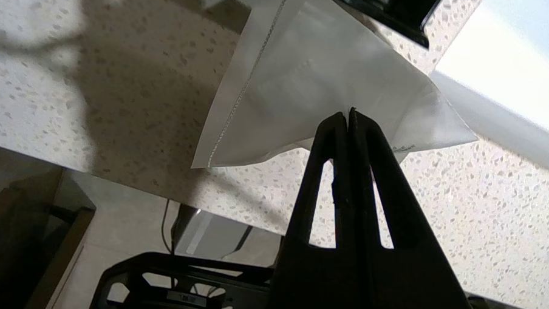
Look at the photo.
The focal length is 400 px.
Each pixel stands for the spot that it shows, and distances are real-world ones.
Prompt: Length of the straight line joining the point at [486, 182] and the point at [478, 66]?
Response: 14.5 cm.

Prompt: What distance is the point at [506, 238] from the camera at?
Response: 30.7 cm.

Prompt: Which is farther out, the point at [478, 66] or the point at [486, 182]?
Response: The point at [478, 66].

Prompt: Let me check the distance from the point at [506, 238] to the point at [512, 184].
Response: 5.8 cm.

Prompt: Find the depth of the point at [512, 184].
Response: 27.7 cm.

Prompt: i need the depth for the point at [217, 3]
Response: 20.0 cm.

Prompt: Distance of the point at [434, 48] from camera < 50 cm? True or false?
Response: True.

